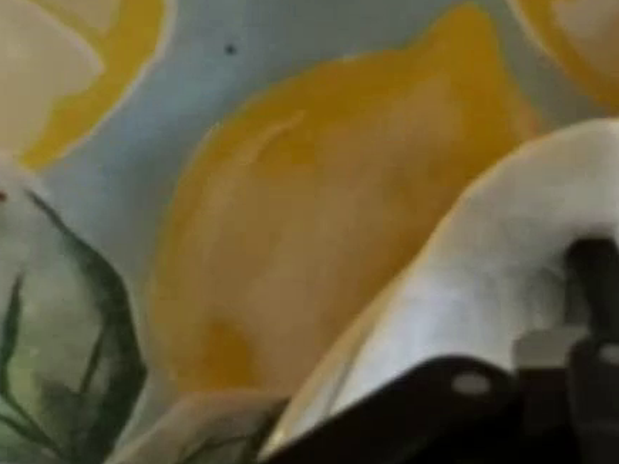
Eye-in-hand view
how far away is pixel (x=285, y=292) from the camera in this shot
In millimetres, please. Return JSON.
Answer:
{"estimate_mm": 168}
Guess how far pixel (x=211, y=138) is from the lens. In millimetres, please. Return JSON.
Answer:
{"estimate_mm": 154}
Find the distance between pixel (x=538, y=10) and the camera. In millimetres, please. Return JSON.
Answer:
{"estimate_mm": 159}
